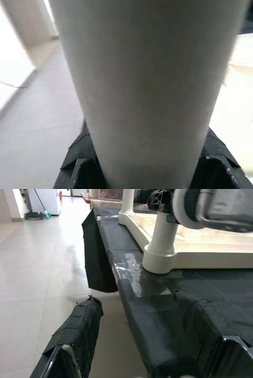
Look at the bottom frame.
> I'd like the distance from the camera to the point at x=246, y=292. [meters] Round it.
~0.25 meters
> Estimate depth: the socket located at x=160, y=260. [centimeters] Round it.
~28 centimeters
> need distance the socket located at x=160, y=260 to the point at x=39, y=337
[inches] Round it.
~37 inches
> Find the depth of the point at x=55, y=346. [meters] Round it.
~0.06 meters
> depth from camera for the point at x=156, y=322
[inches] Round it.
~8 inches
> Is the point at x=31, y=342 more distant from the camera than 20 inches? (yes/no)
yes
